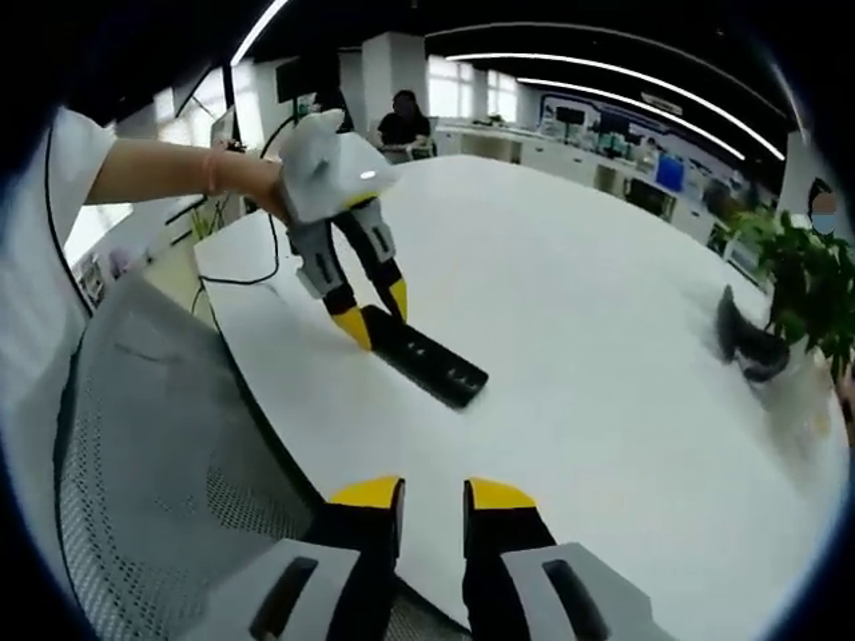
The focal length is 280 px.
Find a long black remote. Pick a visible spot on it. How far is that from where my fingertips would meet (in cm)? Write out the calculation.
Where the fingertips would meet: at (453, 454), depth ≈ 12.8 cm
Long black remote: at (429, 363), depth ≈ 24.7 cm
Forward = object depth − fingertip depth = 24.7 − 12.8 = 11.9 cm
Right of the fingertips ≈ -1.2 cm
Down from the fingertips ≈ -3.4 cm
Distance = √(forward² + right² + down²) = √(11.9² + (-1.2)² + (-3.4)²) = 12.4 cm
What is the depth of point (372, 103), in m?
2.483
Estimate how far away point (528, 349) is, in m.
0.271
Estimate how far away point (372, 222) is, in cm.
23.8
